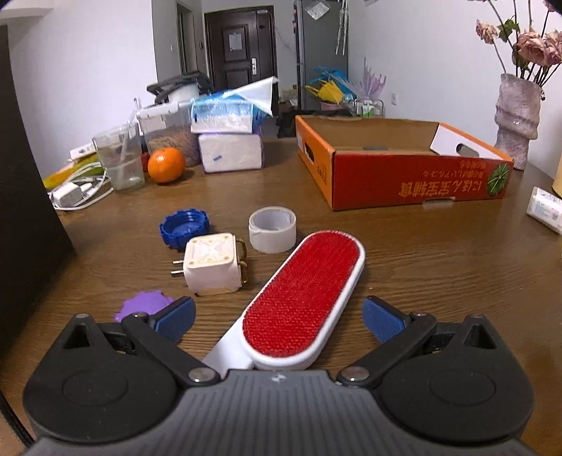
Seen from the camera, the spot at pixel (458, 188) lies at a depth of 0.30 meters.
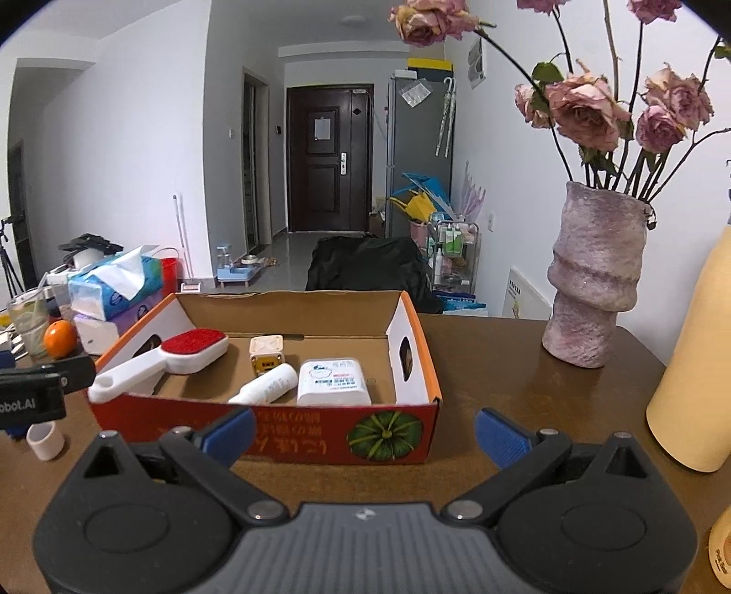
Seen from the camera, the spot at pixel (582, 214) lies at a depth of 0.34 meters.
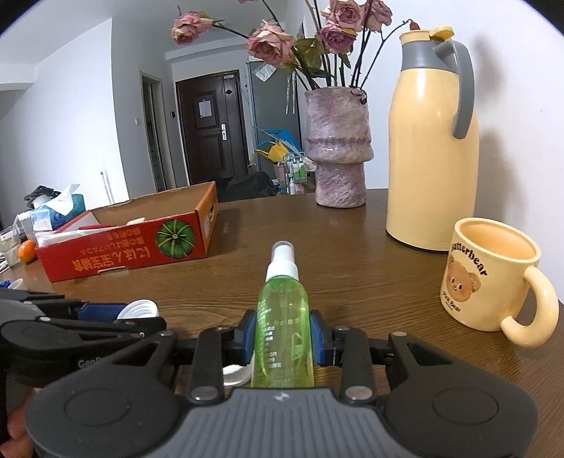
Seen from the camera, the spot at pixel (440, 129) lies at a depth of 0.25 meters.
